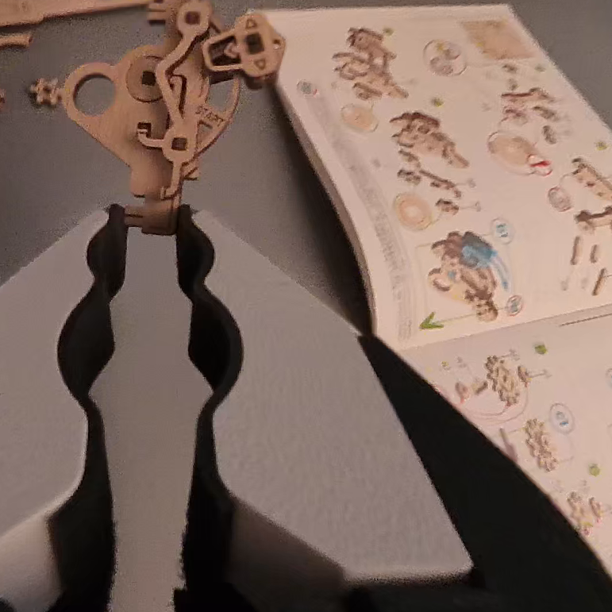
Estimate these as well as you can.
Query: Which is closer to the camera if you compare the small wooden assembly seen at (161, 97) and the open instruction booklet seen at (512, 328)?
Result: The small wooden assembly.
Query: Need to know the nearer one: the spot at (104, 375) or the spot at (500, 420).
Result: The spot at (104, 375).
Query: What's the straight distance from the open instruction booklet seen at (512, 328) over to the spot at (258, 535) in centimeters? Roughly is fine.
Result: 20cm.
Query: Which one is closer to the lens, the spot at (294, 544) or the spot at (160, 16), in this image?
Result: The spot at (294, 544).
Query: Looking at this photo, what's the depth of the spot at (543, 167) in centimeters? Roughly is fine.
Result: 28cm.
